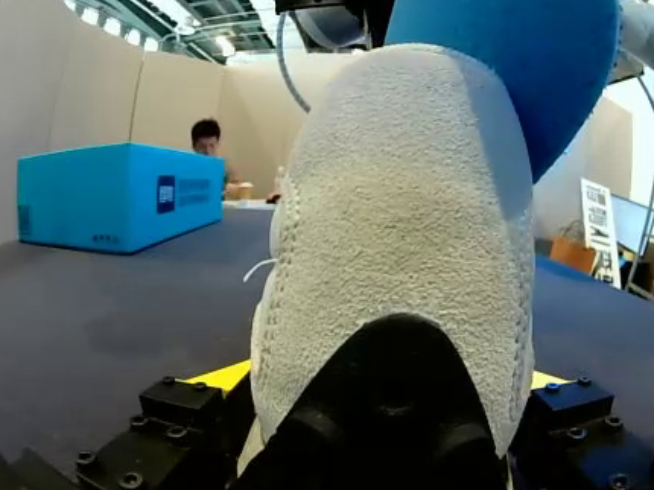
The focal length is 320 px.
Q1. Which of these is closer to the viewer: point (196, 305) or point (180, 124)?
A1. point (196, 305)

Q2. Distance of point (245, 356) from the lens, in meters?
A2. 0.17

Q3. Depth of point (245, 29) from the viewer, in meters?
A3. 4.50

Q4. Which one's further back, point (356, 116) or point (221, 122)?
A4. point (221, 122)

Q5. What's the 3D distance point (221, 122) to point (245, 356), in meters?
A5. 2.75

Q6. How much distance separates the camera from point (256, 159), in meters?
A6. 2.50

